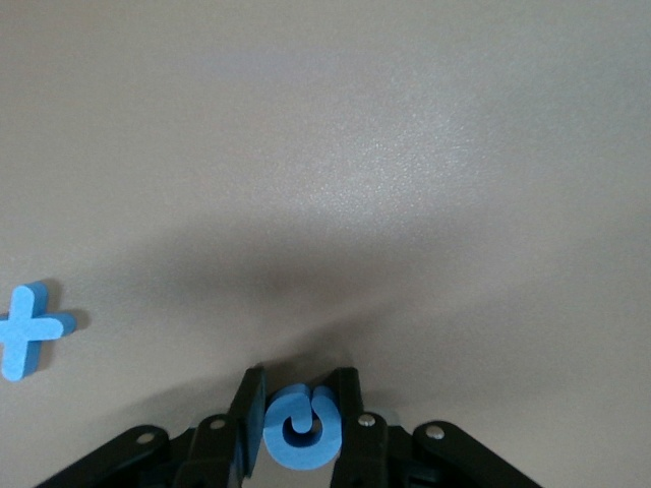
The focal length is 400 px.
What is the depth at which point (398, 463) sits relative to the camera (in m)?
0.105

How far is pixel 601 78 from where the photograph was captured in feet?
0.494

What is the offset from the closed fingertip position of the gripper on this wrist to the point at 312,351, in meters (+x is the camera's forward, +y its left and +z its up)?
(-0.005, -0.005, 0.017)

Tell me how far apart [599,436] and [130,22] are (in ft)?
0.818

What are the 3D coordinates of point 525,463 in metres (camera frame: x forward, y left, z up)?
(0.160, -0.081, -0.089)

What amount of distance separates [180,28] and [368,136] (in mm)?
84

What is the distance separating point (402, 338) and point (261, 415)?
0.062 metres

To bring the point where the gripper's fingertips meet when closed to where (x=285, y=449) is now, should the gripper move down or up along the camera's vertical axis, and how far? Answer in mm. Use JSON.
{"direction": "down", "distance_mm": 20}

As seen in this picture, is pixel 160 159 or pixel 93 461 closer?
pixel 93 461

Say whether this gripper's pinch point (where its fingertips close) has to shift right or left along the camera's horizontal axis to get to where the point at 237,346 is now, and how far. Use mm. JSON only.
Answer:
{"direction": "left", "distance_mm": 26}

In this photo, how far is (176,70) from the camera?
15.3cm

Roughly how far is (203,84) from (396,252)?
100 millimetres

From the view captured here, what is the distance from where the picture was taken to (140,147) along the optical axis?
154 mm

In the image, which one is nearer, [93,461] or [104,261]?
[93,461]

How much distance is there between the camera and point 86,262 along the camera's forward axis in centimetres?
15.7

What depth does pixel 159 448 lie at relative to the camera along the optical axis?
0.106 m

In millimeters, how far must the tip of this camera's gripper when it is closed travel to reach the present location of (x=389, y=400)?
36

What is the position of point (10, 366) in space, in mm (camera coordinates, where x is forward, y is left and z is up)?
(155, 126, -48)

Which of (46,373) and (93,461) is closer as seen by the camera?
(93,461)

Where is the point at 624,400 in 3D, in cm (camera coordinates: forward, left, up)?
(15.8, -12.0, -6.2)

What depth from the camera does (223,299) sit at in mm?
158

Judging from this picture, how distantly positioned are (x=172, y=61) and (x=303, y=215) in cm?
7.9

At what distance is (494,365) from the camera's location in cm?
15.8

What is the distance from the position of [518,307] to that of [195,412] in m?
0.137

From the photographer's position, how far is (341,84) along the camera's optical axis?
0.152m
